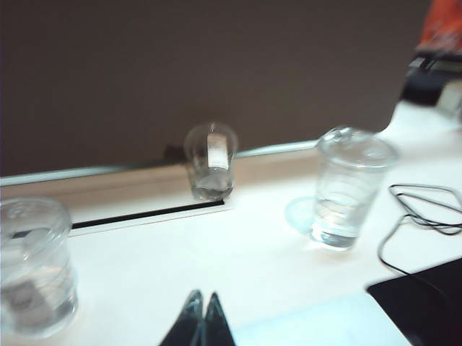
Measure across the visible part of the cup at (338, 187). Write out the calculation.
True span ≈ 16.3 cm
Endpoints: (313, 237), (367, 131)
Apparent span = √((367 - 313)² + (237 - 131)²) = 119 px
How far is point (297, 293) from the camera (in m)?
0.389
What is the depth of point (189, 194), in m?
0.543
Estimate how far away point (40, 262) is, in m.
0.284
